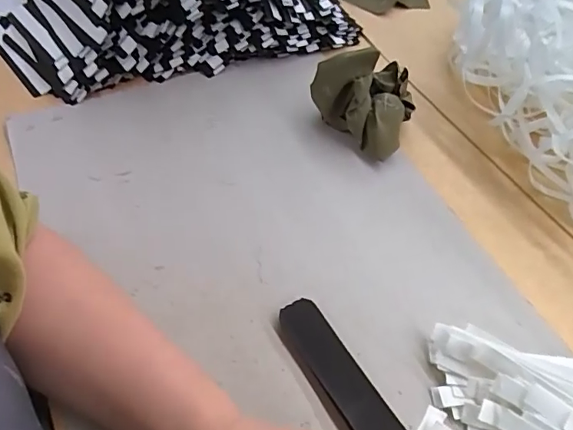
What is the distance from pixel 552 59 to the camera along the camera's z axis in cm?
47.3

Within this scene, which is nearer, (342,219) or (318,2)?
(342,219)

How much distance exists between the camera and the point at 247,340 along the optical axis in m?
0.374

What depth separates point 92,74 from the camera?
52.0 centimetres

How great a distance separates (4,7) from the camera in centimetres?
58.9

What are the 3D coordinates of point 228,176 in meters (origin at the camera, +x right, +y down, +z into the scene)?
(-0.057, -0.038, 0.474)

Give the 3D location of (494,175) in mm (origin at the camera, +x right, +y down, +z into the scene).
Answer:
(214, -41, 498)

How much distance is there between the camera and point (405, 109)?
0.508m

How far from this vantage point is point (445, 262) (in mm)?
427

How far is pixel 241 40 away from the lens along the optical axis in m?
0.553

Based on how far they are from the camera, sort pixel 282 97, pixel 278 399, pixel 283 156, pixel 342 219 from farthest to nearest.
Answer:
pixel 282 97 → pixel 283 156 → pixel 342 219 → pixel 278 399

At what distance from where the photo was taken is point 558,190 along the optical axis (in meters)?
0.473

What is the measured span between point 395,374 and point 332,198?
171 millimetres

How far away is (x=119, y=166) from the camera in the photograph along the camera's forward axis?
0.474 m

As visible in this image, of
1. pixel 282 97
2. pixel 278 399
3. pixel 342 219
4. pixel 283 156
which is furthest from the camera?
pixel 282 97

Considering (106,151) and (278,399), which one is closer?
(278,399)

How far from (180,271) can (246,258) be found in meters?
0.056

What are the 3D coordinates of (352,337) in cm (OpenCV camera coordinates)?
(5.2, 9.7, 38.4)

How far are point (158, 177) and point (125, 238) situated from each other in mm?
77

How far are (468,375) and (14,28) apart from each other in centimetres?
59.6

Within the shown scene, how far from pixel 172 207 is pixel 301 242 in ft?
0.411

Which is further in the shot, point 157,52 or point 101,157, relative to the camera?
point 157,52

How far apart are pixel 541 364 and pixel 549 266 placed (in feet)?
0.365
